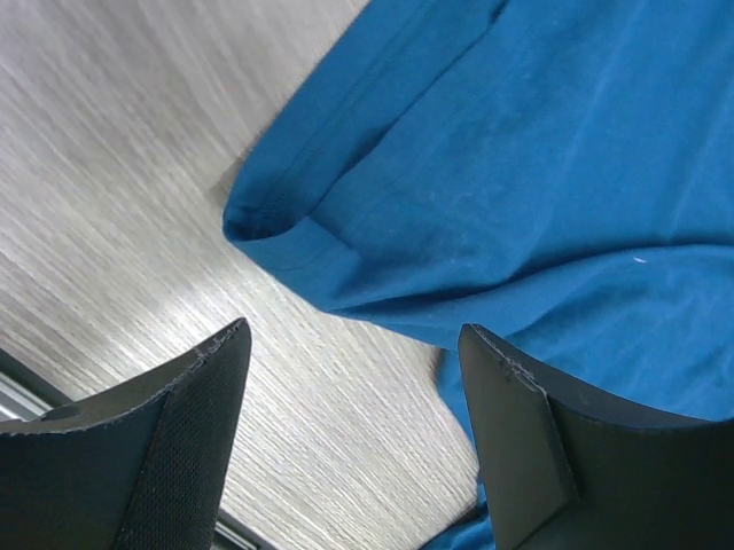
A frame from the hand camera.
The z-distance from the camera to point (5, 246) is 18.2 centimeters.
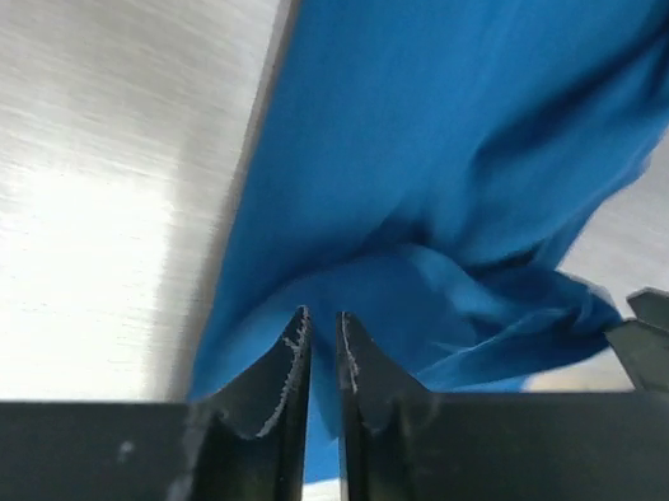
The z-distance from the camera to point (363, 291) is 19.7 centimeters.
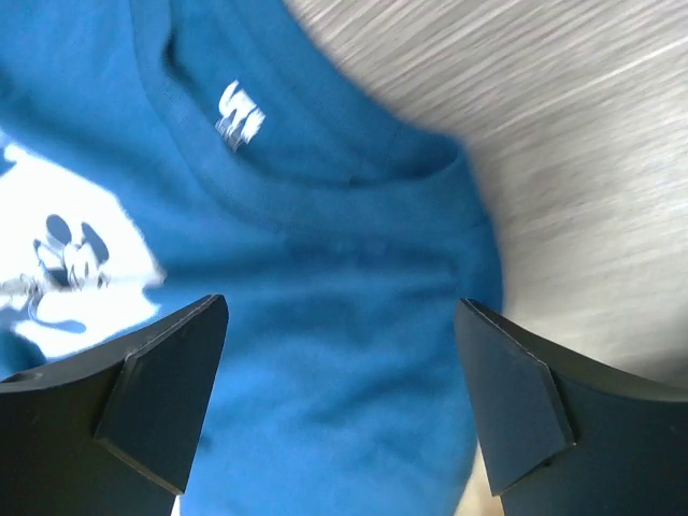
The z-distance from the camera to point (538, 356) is 9.2 centimeters.
